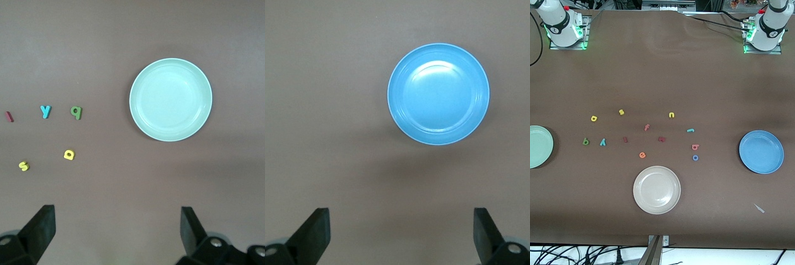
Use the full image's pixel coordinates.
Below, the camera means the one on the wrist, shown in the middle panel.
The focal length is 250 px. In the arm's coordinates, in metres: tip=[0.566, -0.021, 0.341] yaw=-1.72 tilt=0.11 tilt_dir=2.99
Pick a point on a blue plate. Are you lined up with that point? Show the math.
Blue plate: at (439, 95)
Spot straight below the gripper: (412, 118)
Error right in the image ≈ 0.055 m
Error up in the image ≈ 0.046 m
Image right, in the arm's axes = (cos(yaw), sin(yaw)) = (cos(-1.72), sin(-1.72)) = (-0.149, -0.989)
Image up, in the arm's axes = (-sin(yaw), cos(yaw)) = (0.989, -0.149)
Move = error right * image right + error up * image up = 0.055 * (-0.149, -0.989) + 0.046 * (0.989, -0.149) = (0.037, -0.061) m
Target = tip + move = (0.566, -0.021) + (0.037, -0.061) = (0.603, -0.082) m
Length of the move = sqrt(0.037^2 + (-0.061)^2) = 0.071 m
Lined up (within 0.02 m)? 0.071 >= 0.02, so no
